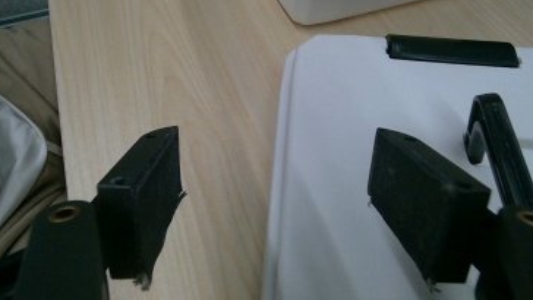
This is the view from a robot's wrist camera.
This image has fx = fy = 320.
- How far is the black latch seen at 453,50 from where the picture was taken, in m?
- It's about 0.177 metres away.
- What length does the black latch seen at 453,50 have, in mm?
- I make the black latch seen at 453,50 about 70 millimetres.
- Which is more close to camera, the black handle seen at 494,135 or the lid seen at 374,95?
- The black handle, by the look of it.
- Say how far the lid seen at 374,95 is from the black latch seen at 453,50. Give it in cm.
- Around 5.7 centimetres.
